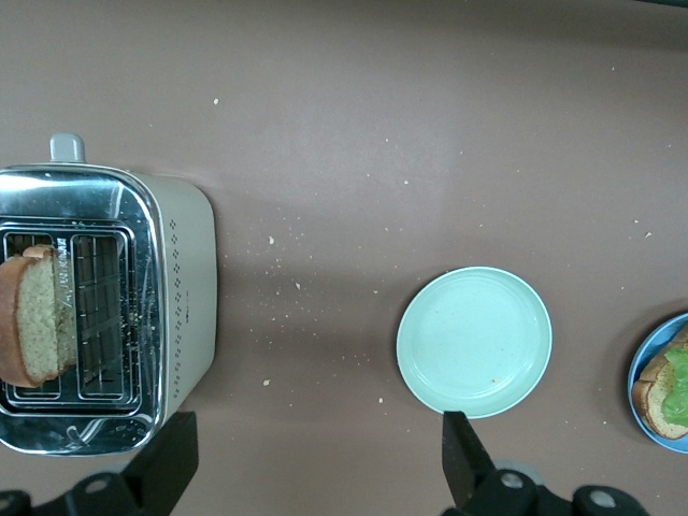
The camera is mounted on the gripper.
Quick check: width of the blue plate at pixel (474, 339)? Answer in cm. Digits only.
19.9
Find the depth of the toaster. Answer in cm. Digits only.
33.1
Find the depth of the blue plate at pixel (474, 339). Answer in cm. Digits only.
54.2
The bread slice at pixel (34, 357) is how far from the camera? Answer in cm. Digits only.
31.1
